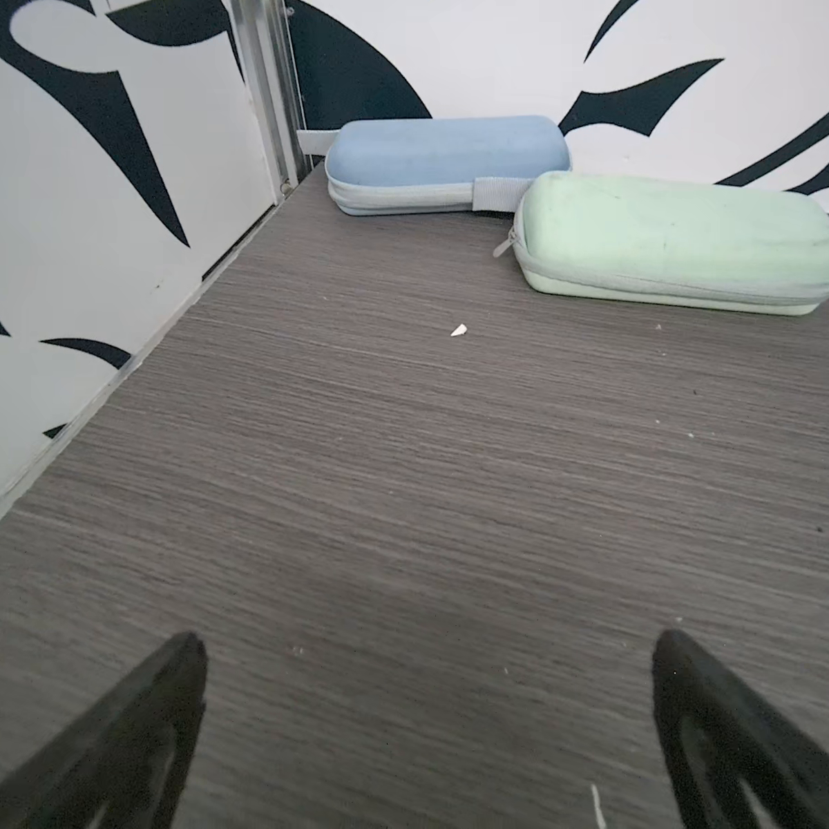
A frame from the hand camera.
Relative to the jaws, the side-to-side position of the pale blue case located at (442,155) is 2.5 centimeters right.
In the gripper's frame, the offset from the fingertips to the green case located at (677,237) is 14.7 centimeters right, 5.0 centimeters up and 20.3 centimeters forward.
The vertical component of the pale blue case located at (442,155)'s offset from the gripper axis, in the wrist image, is 8.8 centimeters up.
